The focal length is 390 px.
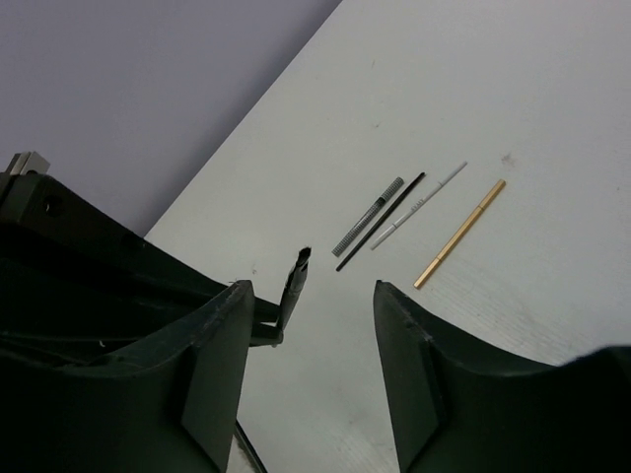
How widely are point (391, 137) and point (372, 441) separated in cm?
37.5

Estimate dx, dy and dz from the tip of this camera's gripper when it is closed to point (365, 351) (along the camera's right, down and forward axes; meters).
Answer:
(0.058, 0.106, 0.273)

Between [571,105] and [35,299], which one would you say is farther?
[571,105]

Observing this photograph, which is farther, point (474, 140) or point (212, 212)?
point (212, 212)

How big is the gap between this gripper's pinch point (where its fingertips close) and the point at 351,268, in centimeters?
33.2

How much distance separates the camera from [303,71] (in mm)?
710

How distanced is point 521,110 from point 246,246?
404mm

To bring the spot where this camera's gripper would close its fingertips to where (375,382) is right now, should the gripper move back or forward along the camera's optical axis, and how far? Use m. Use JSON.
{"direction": "forward", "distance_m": 0.254}

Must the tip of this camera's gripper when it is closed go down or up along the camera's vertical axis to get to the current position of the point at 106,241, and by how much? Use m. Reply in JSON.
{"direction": "up", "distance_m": 0.018}

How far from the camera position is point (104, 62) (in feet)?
1.949

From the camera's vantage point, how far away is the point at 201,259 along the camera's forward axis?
62.8 cm

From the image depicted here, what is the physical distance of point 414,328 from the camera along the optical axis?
0.306ft

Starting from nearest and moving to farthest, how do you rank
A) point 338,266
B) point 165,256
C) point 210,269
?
point 165,256 → point 338,266 → point 210,269

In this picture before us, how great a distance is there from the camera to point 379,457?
369 mm

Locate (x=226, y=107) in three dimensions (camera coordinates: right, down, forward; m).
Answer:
(-0.166, -0.246, 0.749)

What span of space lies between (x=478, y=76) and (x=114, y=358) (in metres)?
0.552

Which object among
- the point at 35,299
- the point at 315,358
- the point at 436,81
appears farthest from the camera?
the point at 436,81

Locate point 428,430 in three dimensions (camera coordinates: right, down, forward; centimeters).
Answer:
(2.2, 3.7, 7.3)

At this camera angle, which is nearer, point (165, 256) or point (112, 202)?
point (165, 256)

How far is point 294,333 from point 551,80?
429 mm

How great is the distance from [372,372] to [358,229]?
0.573ft

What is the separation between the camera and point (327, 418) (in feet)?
1.352

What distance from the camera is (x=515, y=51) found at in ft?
1.615

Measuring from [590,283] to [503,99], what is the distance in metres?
0.246

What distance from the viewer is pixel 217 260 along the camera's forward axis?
1.995 feet

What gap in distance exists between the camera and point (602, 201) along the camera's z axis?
36.7 centimetres

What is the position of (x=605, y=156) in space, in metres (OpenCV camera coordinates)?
(0.293, -0.079, 0.383)
